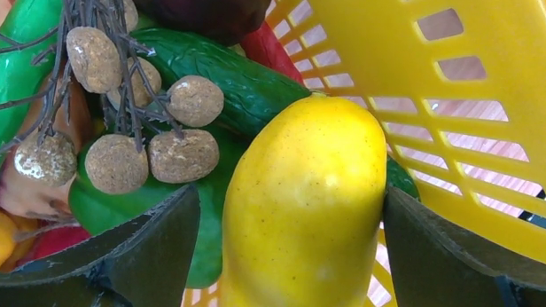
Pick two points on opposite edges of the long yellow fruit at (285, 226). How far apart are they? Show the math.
Real span ≈ 5.5 cm
Opposite edges: (223, 222), (376, 232)
Span in the image = √((376 - 223)² + (232 - 222)²) = 153 px
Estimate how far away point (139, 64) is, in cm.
14.4
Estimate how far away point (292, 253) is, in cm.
12.6
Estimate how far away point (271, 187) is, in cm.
12.5
